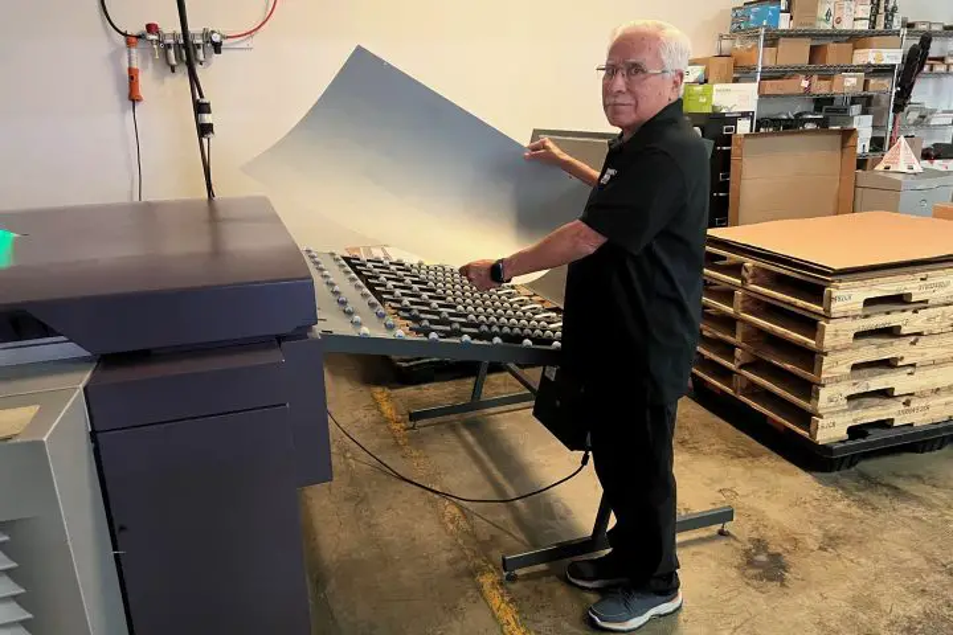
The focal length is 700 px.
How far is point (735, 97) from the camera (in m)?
3.883
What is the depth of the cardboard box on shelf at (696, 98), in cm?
389.5
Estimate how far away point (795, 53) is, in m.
4.176
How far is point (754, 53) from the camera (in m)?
4.094
